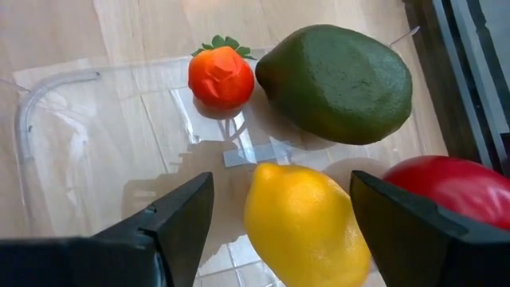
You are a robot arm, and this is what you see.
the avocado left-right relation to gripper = right
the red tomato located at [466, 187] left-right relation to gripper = right
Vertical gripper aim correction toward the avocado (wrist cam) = up
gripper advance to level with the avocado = 1.9 cm
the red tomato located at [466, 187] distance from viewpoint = 9.5 cm
